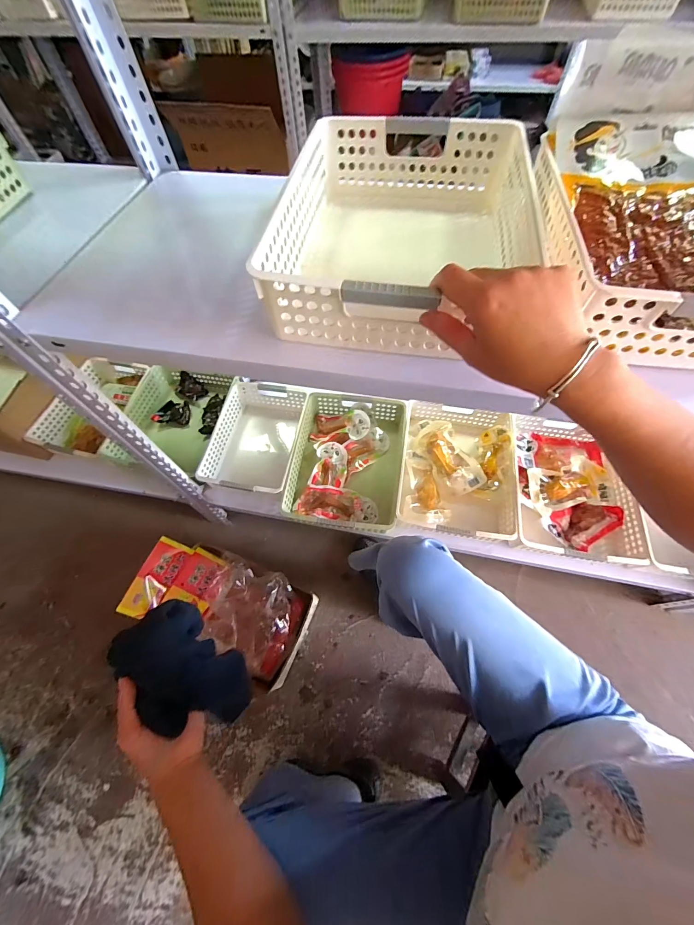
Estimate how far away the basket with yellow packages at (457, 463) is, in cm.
83.7
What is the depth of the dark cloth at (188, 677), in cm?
43.2
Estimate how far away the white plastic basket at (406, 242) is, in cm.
39.4
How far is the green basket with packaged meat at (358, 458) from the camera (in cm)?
86.6
